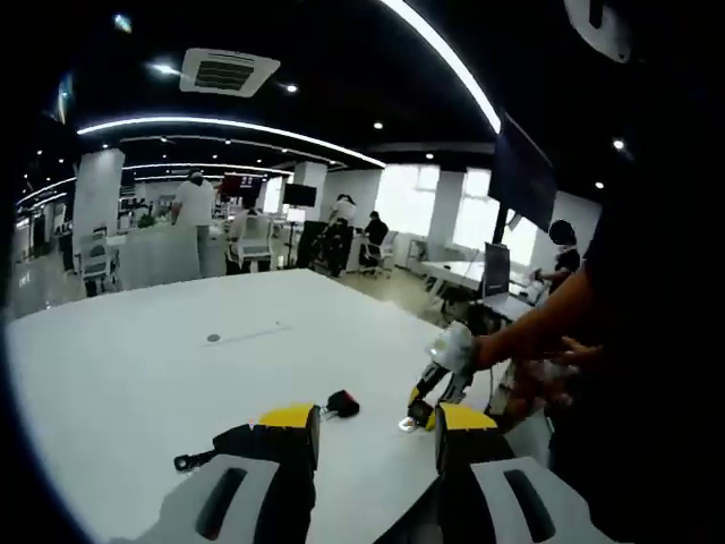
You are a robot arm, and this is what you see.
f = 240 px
Any idea how far the surface at [363, 328] is from the surface at [197, 365]?
~0.50m
What is the direct line distance between the surface at [415, 201] and the surface at [323, 215]?
~2.33m
How far would I have to move to get from the surface at [337, 372] to the surface at [180, 187] in a straight line?
~2.75m
how about the surface at [415, 201], is it farther than 2m from the camera
yep
At what distance from the camera does the surface at [197, 365] appear?
~0.42m
checking depth order, the surface at [363, 328] or the surface at [337, 372] nearer the camera?
the surface at [337, 372]
i need the depth for the surface at [323, 215]
~5.74m
Who's closer to the camera, the surface at [305, 176] or the surface at [180, 187]?
the surface at [180, 187]
